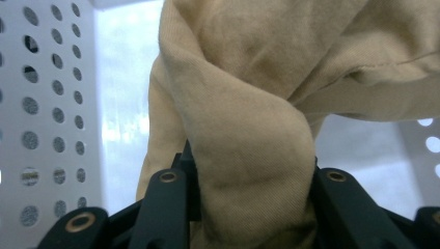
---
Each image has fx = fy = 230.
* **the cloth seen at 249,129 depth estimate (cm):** 6.6
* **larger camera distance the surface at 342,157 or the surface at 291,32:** surface at 342,157
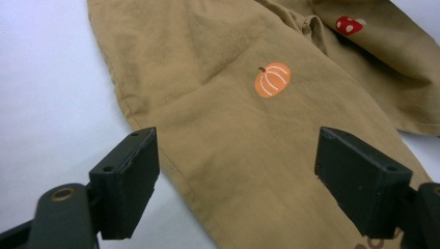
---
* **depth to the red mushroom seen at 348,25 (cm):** 21.5
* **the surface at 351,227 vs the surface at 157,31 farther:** surface at 157,31
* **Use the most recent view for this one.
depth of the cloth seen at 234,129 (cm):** 16.9
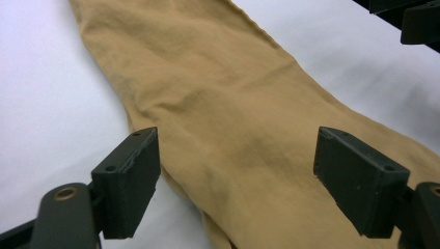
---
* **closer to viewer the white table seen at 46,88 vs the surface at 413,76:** white table seen at 46,88
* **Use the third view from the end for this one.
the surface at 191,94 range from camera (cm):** 7.0
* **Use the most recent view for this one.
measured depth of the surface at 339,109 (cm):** 22.0
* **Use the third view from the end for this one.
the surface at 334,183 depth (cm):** 6.8
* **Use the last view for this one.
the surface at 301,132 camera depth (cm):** 18.8
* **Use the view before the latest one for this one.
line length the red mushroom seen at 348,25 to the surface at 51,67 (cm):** 26.5
